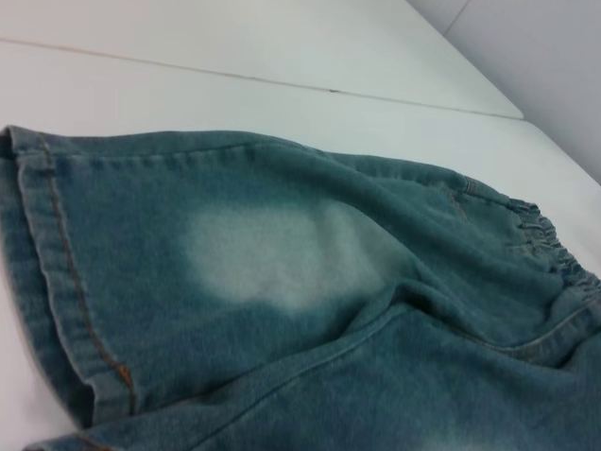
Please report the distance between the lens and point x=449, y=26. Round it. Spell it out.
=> One hundred nine centimetres.
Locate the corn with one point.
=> Corn not found.
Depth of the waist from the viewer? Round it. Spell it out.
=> Fifty-six centimetres.
